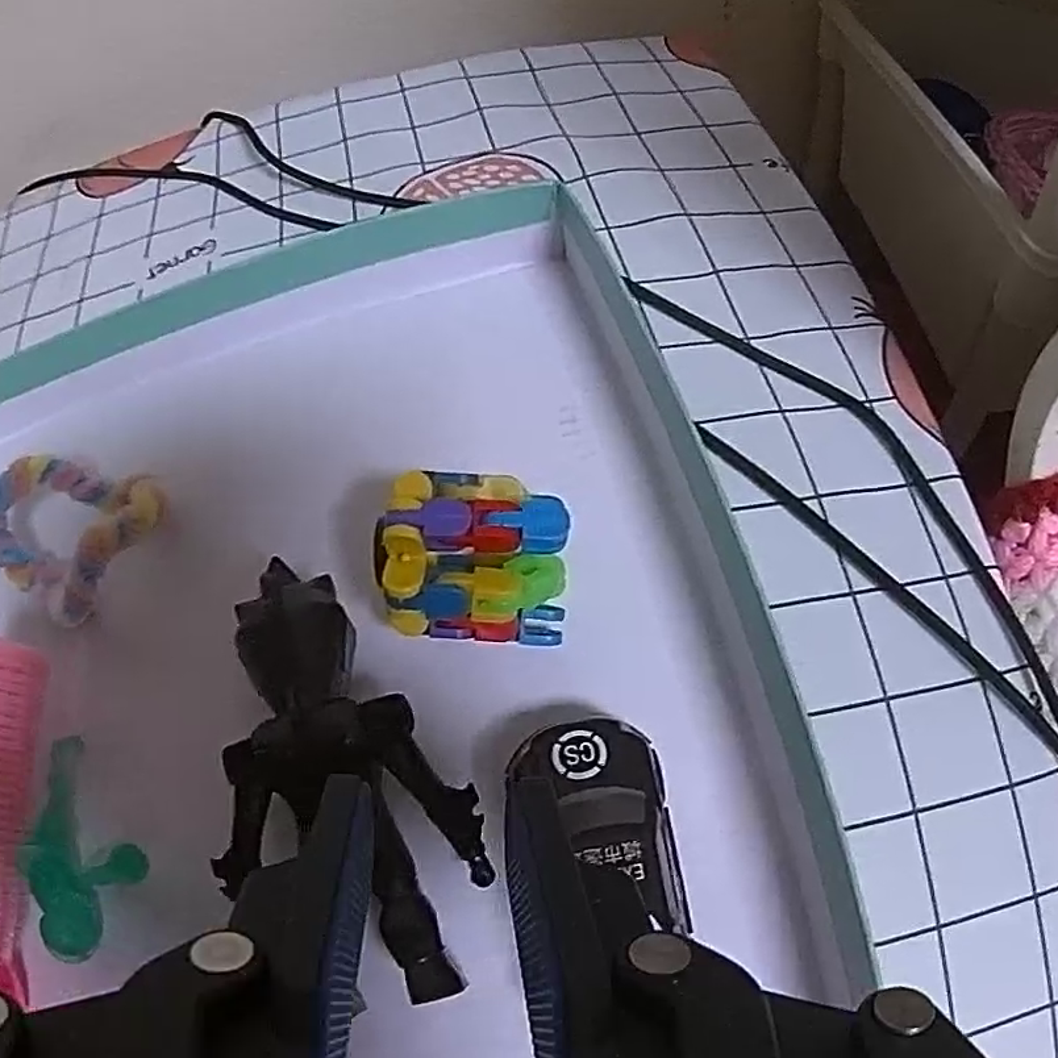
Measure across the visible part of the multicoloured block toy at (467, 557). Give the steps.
Real size ≈ 4.4 cm
Endpoints: (370, 550), (565, 565)
Size in the image = √((565 − 370)² + (565 − 550)²) = 196 px
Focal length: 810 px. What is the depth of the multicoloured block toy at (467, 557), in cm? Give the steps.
Distance from the camera = focal length × real size / size in the image = 810 × 4.4 / 196 = 18.2 cm
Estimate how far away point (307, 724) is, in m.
0.171
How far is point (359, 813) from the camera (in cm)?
11.2
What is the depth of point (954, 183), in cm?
24.7
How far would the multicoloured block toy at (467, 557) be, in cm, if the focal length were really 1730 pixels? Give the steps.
Distance from the camera = focal length × real size / size in the image = 1730 × 4.4 / 196 = 38.8 cm
